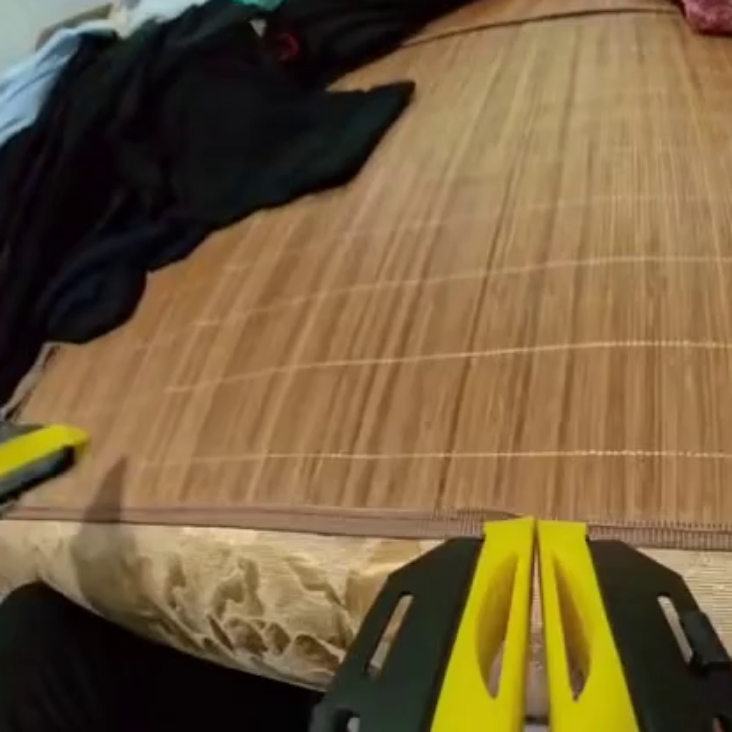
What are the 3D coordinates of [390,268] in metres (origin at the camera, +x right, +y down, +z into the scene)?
(0.015, -0.068, 0.358)

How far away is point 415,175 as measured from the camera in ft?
1.394

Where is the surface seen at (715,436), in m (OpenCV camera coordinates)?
(0.150, 0.022, 0.177)

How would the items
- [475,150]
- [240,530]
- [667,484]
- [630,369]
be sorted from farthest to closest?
[475,150]
[240,530]
[630,369]
[667,484]

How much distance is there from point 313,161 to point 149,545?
380 millimetres

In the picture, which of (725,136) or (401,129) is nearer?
(725,136)

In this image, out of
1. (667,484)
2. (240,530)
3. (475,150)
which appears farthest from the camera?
(475,150)

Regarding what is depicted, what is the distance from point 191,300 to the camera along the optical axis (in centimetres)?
49.1

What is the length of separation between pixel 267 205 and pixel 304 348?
0.778 feet

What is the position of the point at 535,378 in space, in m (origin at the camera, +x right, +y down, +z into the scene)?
(0.085, 0.004, 0.244)

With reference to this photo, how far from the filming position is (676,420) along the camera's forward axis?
191 mm

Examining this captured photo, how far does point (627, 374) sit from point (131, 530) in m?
0.350

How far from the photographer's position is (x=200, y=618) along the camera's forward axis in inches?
11.94

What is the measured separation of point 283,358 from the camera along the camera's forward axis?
0.356m

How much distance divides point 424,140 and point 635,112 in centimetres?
18.6

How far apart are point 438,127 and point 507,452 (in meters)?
0.361

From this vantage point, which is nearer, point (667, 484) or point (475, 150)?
point (667, 484)

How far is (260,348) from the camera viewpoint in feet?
1.241

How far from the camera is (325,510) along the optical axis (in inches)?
10.34

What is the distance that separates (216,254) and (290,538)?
349 millimetres

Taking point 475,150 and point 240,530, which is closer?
point 240,530

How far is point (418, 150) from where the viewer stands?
451mm

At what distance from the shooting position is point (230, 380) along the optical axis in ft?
1.237
